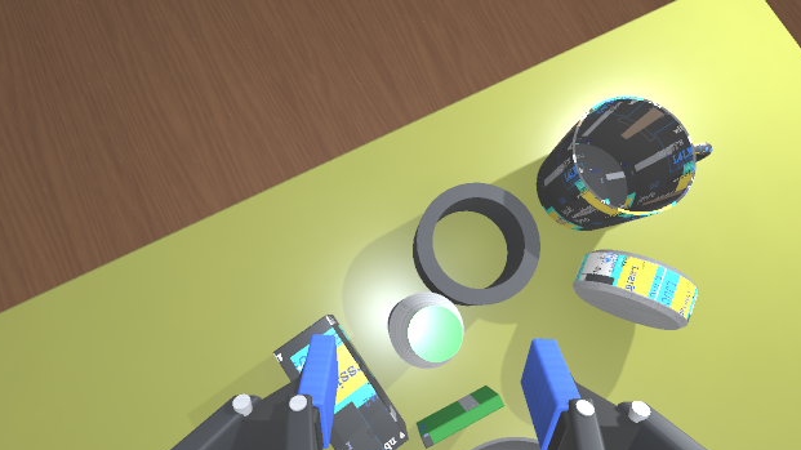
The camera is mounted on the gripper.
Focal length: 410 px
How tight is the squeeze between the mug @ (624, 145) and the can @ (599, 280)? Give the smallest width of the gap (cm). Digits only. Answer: 2.3
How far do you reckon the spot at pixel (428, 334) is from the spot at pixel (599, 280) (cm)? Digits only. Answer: 16.7
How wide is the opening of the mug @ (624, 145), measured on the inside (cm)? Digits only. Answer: 9.2
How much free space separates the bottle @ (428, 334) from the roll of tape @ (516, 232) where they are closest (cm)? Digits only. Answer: 0.8
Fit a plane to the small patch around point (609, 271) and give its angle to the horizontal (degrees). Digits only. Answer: 53
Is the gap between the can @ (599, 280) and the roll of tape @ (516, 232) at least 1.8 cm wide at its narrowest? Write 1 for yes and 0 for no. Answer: 1
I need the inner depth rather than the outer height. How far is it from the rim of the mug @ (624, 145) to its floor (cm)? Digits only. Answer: 7.9
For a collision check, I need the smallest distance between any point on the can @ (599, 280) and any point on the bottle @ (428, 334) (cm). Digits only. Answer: 11.1
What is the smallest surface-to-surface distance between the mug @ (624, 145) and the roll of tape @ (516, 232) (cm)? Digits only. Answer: 3.1
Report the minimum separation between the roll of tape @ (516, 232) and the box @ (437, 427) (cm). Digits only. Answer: 6.9
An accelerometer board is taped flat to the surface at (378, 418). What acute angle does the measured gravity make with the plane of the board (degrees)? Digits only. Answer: 90
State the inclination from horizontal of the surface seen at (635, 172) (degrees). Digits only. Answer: 86
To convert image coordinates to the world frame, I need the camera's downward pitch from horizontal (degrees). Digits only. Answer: 78
